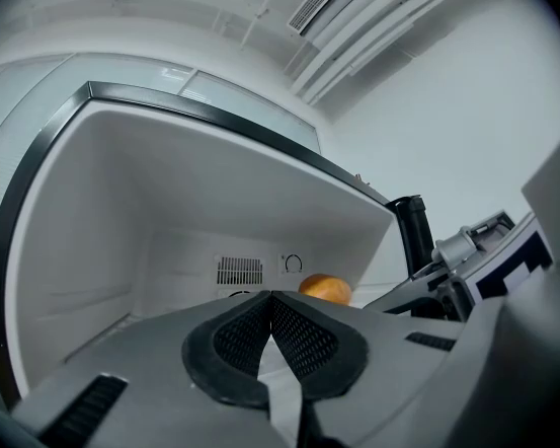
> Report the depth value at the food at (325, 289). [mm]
~187 mm
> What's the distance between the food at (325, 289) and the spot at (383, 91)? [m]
~1.652 m
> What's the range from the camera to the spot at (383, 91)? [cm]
~92.1 cm
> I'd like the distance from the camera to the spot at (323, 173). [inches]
~5.1 in
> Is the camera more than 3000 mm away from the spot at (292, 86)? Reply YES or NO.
NO
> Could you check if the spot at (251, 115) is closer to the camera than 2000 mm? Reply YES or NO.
YES
